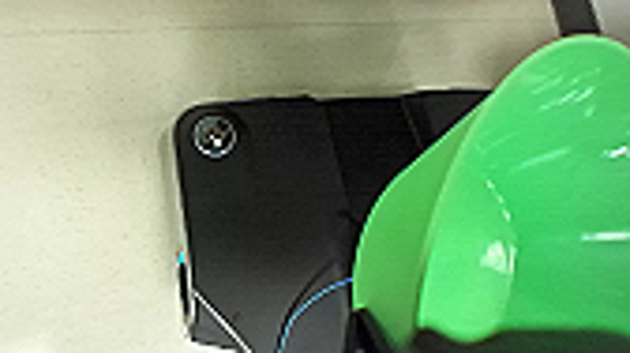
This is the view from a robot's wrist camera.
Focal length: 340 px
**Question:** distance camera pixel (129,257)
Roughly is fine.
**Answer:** 67 centimeters

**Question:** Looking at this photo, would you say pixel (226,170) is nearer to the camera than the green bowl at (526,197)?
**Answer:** no

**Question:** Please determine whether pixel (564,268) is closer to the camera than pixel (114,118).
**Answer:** yes

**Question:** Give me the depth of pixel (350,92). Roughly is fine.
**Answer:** 88 centimeters

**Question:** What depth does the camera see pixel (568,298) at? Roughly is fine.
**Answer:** 18 centimeters

